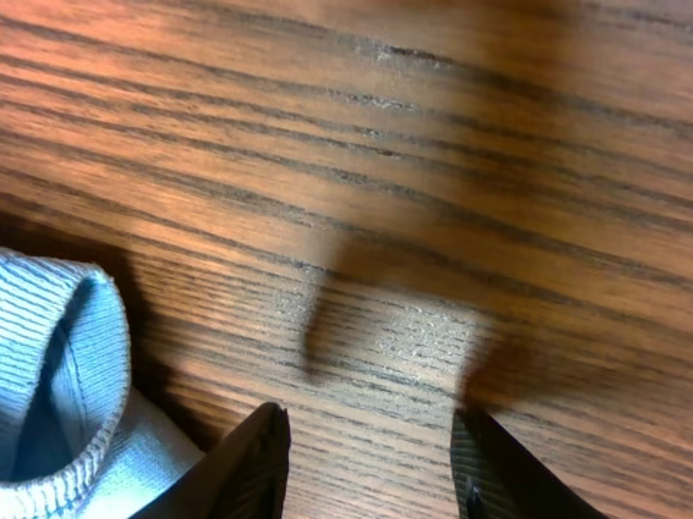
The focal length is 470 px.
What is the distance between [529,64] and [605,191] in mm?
24

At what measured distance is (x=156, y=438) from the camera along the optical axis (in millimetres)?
109

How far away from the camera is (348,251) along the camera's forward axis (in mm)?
89

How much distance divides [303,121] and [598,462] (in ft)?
0.299

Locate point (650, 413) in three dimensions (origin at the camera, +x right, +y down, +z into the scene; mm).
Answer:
(59, 30, 88)

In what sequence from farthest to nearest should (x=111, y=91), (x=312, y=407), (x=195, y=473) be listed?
1. (x=312, y=407)
2. (x=111, y=91)
3. (x=195, y=473)

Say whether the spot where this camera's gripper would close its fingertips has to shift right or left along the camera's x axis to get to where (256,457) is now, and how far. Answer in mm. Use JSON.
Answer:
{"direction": "left", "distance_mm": 18}

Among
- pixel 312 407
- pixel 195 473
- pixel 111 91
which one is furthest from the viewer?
pixel 312 407

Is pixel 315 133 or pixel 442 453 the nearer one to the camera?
pixel 315 133

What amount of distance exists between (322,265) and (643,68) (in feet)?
0.201

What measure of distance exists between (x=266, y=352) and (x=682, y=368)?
82mm

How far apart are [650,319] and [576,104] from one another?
0.133ft

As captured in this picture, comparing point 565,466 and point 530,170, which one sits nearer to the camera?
point 530,170

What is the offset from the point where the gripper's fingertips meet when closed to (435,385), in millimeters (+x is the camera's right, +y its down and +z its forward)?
(14, -8, 3)

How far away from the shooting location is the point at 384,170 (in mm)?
80

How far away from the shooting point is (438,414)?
101 mm

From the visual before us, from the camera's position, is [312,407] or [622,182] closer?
[622,182]

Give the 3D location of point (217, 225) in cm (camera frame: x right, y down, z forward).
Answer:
(-2.5, -0.7, 9.3)

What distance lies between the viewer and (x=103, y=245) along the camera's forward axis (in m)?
0.103

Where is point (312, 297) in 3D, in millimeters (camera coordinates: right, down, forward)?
(-7, 8, 95)

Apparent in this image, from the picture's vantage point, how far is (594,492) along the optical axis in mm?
100

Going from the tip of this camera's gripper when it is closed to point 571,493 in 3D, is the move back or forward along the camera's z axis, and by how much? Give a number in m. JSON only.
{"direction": "back", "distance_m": 0.037}

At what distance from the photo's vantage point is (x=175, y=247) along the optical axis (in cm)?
9.8

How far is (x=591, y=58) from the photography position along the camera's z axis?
2.56 inches

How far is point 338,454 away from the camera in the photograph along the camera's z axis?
114mm

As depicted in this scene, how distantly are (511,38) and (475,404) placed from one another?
7.0 centimetres

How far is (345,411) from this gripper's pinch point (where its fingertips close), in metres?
0.013
